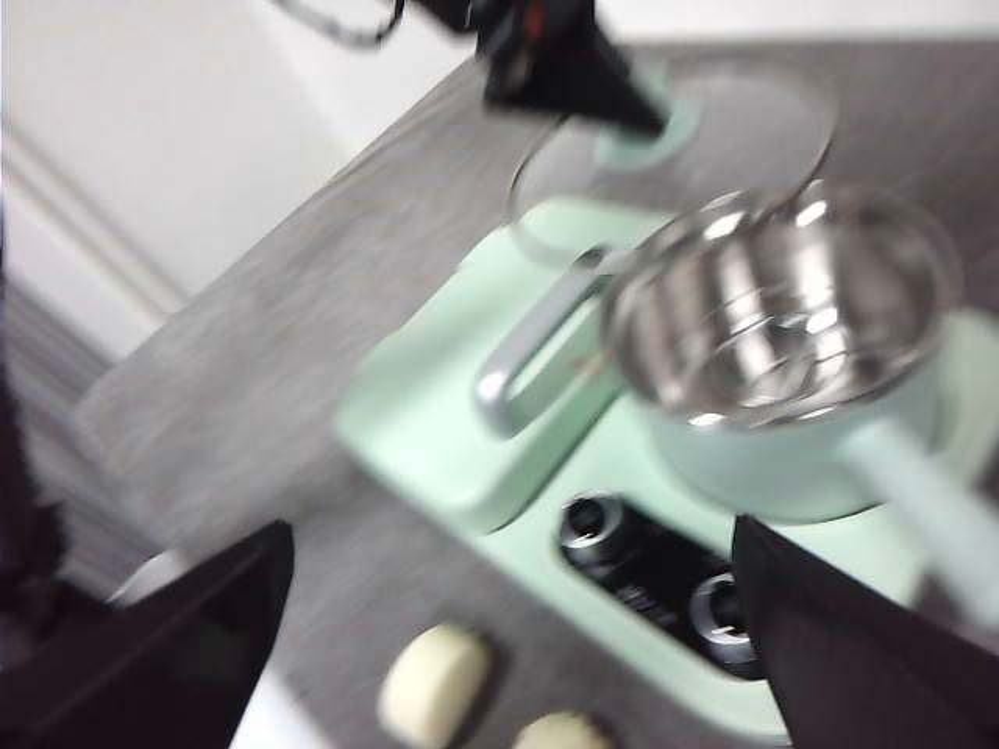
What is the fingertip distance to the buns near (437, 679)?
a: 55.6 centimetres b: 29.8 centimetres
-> b
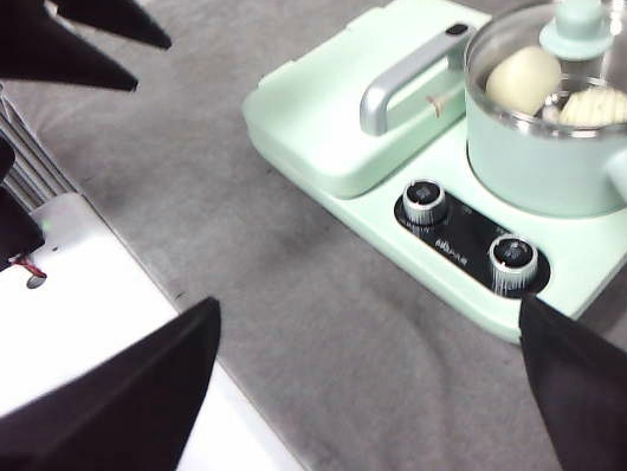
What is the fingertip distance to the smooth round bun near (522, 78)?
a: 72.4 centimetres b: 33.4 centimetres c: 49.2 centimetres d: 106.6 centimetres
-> b
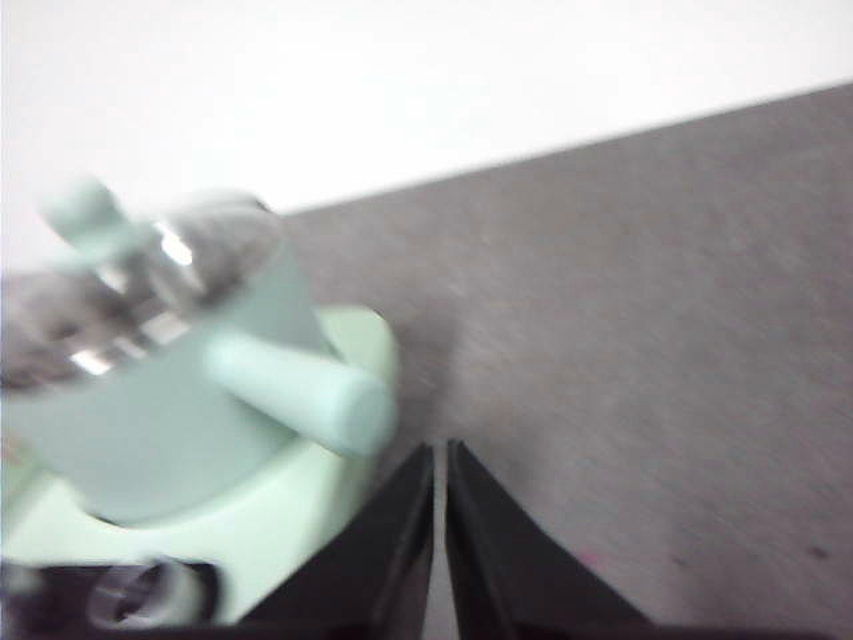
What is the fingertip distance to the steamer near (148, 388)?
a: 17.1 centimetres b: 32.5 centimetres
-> a
